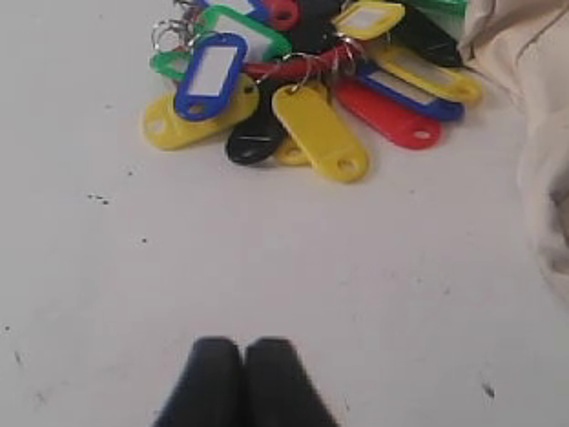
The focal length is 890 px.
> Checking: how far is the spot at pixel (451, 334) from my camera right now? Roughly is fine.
around 280 mm
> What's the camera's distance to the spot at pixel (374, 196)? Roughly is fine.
around 323 mm
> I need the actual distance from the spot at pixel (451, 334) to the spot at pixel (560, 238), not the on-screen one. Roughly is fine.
around 48 mm
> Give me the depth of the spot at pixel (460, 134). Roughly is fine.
around 347 mm
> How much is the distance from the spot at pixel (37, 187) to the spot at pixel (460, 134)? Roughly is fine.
around 161 mm
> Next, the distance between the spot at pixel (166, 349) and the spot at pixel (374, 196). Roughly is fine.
around 96 mm
